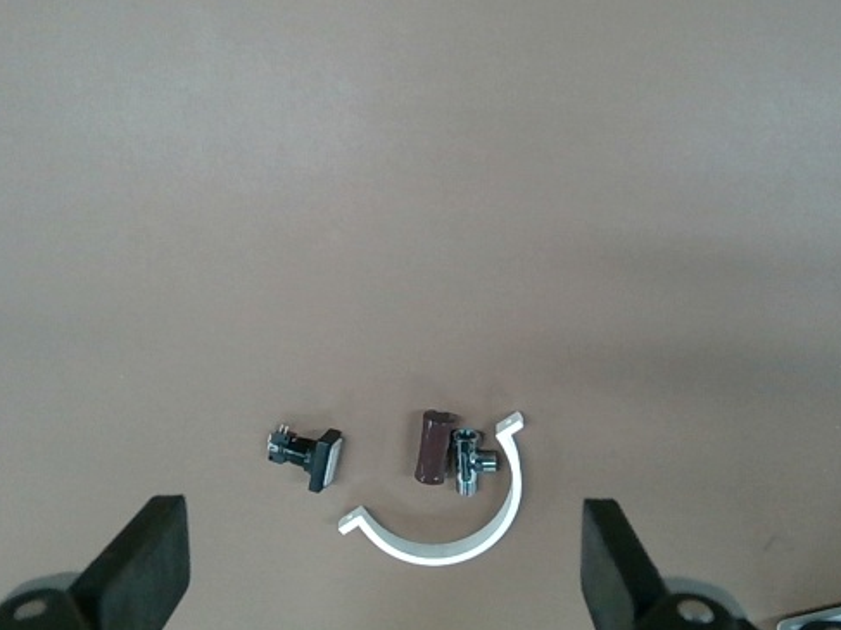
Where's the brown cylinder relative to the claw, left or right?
right
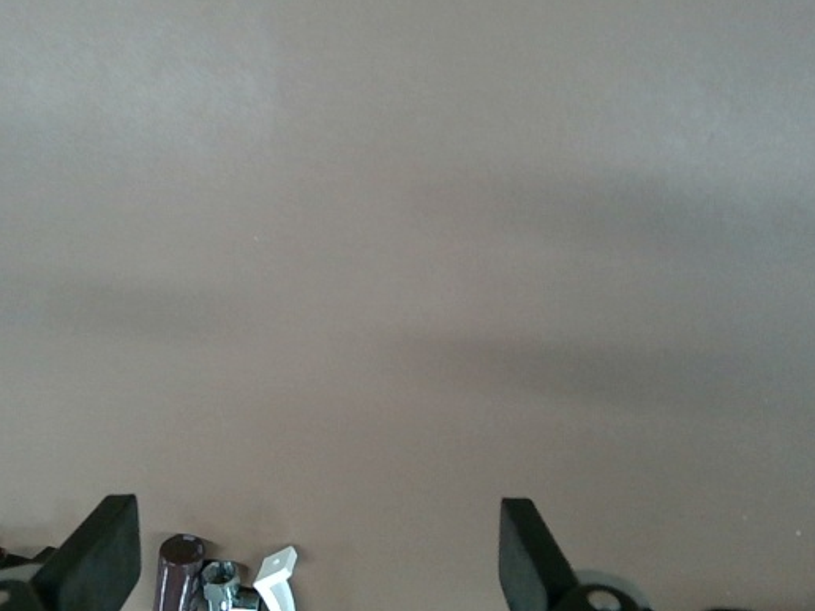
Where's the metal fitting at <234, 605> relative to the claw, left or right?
left
